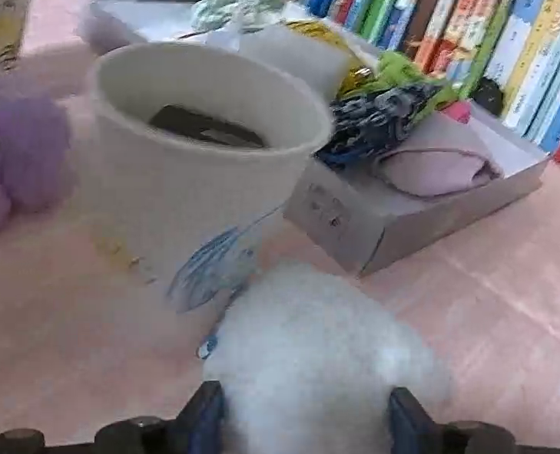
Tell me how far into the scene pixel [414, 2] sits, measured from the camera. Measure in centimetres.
Approximately 56.9 cm.

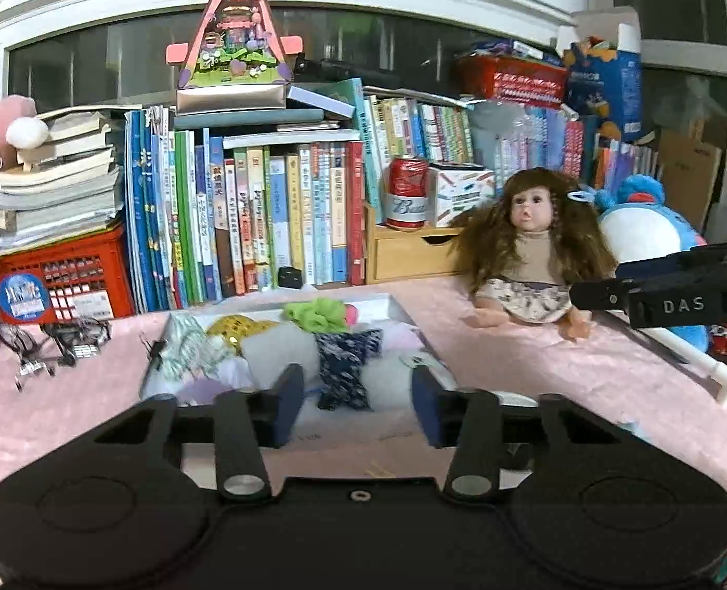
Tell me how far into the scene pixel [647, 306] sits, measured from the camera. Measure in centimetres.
Approximately 15.1 cm.

